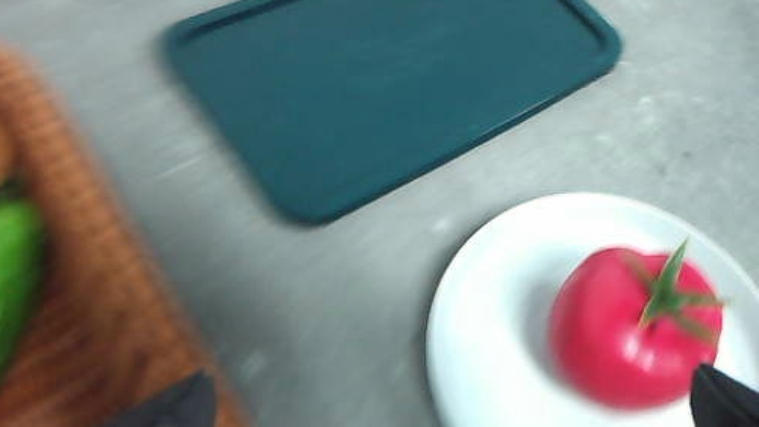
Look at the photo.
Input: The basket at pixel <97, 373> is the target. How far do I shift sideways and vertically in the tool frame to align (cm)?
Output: Left 16.2 centimetres, down 10.1 centimetres.
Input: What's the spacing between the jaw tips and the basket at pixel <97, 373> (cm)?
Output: About 25.0 centimetres.
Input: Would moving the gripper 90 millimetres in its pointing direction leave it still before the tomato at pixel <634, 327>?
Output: Yes.
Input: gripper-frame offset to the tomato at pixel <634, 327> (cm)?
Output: Right 7.6 centimetres, down 7.7 centimetres, forward 15.9 centimetres.
